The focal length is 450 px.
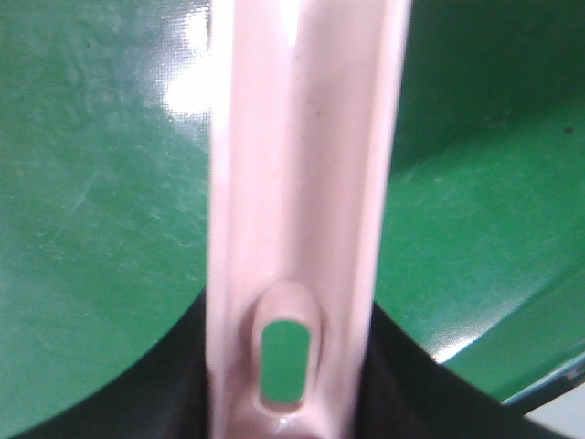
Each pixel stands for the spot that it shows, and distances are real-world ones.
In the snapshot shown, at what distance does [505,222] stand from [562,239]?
23mm

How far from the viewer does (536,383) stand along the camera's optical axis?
0.222m

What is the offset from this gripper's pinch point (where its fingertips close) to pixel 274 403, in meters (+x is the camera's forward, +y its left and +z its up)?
(-0.014, 0.001, -0.017)

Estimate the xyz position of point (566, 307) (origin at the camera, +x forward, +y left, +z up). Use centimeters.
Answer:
(19.3, -12.2, -4.5)

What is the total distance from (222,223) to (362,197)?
3.1cm

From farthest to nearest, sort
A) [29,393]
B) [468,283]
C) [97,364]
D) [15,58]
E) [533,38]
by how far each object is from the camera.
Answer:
[29,393]
[97,364]
[468,283]
[15,58]
[533,38]

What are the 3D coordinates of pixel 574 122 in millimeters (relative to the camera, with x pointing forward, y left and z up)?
(150, -97, 26)

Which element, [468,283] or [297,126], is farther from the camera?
[468,283]

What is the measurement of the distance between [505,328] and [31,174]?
217 mm

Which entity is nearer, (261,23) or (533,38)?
(261,23)

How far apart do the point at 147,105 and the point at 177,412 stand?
12.7cm

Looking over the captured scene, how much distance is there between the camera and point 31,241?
0.215 metres

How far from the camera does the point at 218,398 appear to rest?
0.221 ft

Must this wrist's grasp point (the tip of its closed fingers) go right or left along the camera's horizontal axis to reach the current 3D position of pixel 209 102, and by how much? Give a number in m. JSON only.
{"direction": "left", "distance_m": 0.025}

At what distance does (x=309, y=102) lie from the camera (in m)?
0.108

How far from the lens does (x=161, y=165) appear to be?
182 mm

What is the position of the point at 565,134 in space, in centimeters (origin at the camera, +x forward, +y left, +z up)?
(15.2, -9.6, 2.3)

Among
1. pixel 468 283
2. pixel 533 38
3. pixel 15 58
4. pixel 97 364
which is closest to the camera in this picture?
pixel 533 38

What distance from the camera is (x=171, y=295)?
22.3 cm

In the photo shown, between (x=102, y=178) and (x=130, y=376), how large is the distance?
13.0 centimetres

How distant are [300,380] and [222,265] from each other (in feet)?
0.487

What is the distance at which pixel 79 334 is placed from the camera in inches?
9.79

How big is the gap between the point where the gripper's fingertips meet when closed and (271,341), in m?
0.101

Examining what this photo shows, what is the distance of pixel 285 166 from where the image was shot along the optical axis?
0.109 metres

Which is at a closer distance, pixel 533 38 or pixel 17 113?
pixel 533 38

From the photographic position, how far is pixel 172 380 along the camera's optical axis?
7.2cm

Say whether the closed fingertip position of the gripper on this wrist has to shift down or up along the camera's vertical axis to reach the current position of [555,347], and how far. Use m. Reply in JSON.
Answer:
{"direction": "down", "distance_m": 0.036}
